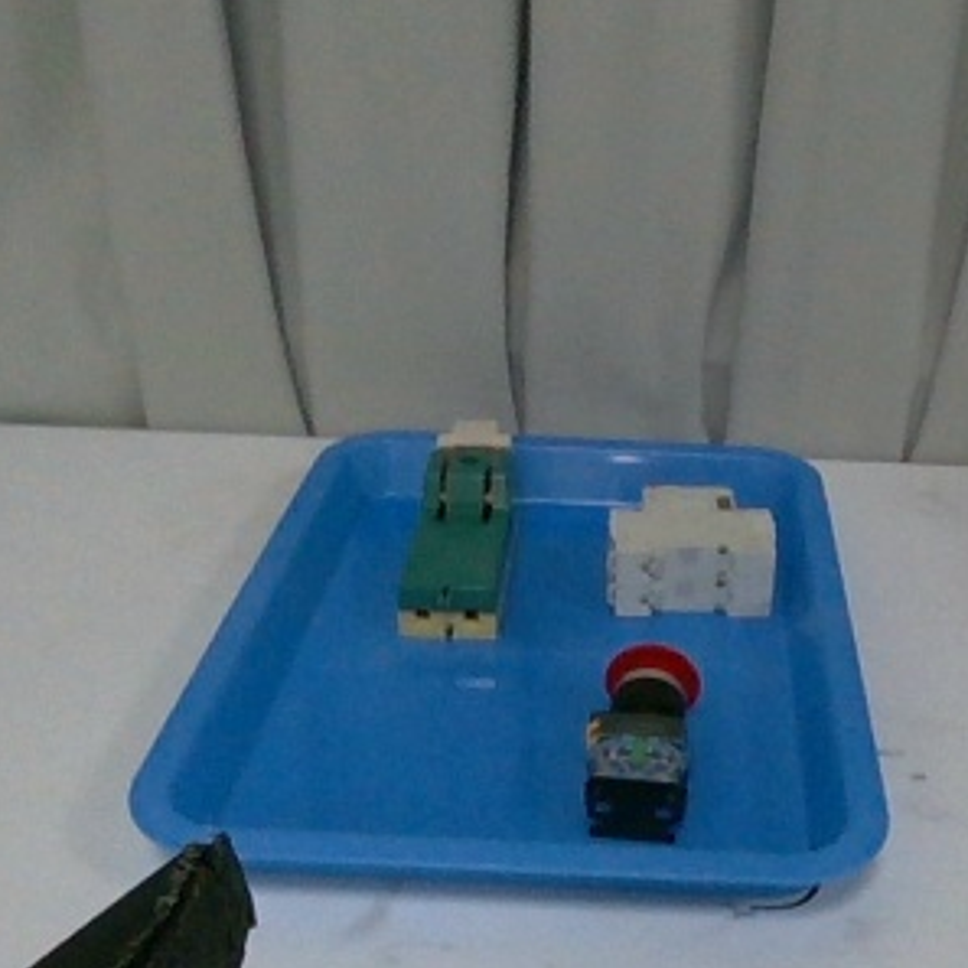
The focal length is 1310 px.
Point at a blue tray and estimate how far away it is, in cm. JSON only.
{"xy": [343, 764], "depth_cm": 50.9}
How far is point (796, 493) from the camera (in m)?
0.658
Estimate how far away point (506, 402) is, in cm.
73.5
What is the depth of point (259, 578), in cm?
56.6
